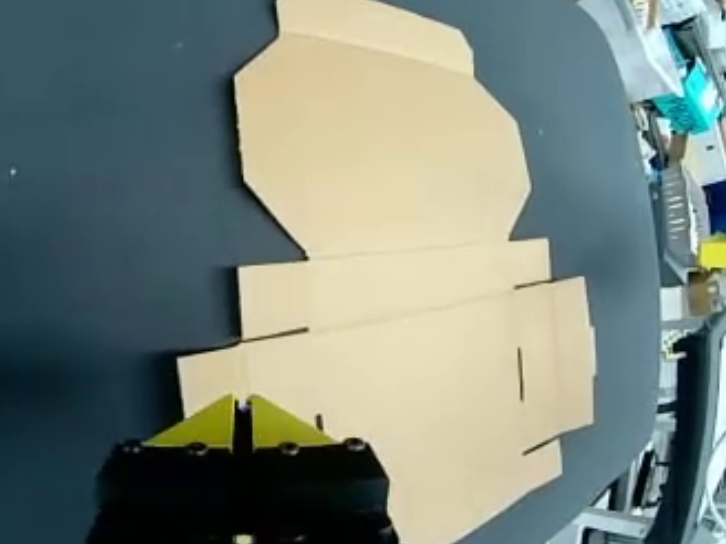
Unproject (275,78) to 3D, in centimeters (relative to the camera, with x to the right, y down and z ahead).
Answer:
(-4.7, -11.1, 24.8)

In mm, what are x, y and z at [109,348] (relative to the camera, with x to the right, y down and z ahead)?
(-111, 36, 184)

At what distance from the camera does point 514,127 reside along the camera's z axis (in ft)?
1.28

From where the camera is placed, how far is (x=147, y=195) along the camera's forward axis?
0.20m

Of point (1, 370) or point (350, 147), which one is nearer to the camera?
point (1, 370)

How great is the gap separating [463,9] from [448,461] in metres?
0.38

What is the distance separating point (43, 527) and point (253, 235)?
182 millimetres

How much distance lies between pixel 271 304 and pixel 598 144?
1.589 ft

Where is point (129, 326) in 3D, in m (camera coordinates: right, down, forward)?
(-0.104, 0.026, 0.191)

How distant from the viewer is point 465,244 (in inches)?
13.03

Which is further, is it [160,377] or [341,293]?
[341,293]

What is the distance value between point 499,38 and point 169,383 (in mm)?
420

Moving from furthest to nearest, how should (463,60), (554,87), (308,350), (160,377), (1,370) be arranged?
1. (554,87)
2. (463,60)
3. (308,350)
4. (160,377)
5. (1,370)

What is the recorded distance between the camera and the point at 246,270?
0.23m

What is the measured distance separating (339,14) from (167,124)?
0.15 m

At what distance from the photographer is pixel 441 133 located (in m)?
0.33

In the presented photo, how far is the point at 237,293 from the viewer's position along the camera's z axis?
225 millimetres

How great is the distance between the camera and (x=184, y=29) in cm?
21.9

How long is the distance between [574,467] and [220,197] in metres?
0.44

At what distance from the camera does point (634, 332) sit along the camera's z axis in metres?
0.54

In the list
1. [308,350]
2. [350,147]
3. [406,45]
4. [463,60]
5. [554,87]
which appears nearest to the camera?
[308,350]

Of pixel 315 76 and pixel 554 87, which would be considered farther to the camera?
pixel 554 87

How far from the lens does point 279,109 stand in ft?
0.81
